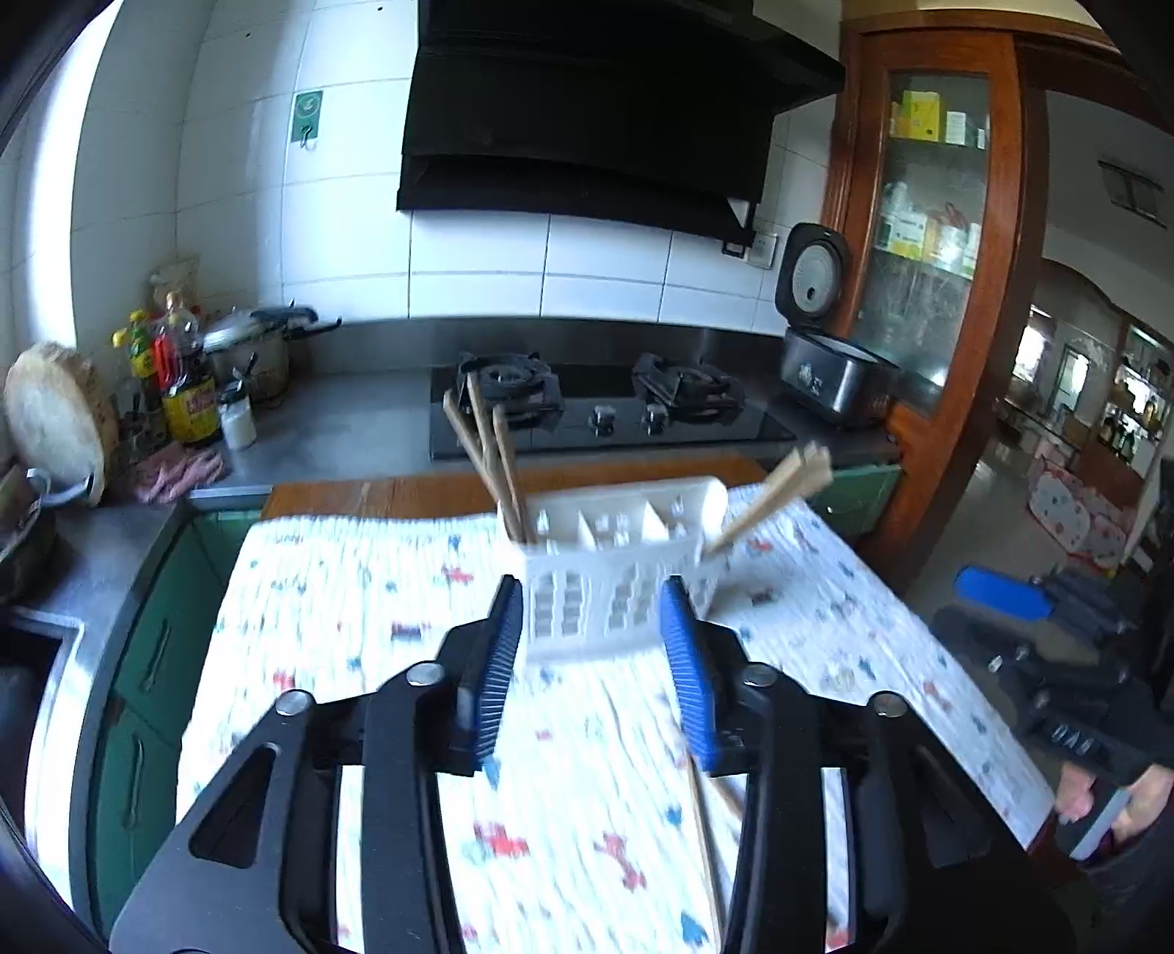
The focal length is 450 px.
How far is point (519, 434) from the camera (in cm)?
78.8
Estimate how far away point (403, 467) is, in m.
0.65
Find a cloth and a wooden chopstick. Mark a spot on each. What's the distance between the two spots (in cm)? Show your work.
Cloth: pixel (572, 839), depth ≈ 23.7 cm
Wooden chopstick: pixel (454, 415), depth ≈ 29.2 cm
Offset in the image plane ≈ 30.2 cm
Depth offset = 29.2 − 23.7 = 5.5 cm
Distance = √(offset in the image plane² + depth offset²) = √(30.2² + 5.5²) = 30.7 cm
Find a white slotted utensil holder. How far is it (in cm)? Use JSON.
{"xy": [605, 551], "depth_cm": 31.2}
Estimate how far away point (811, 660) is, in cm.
39.3
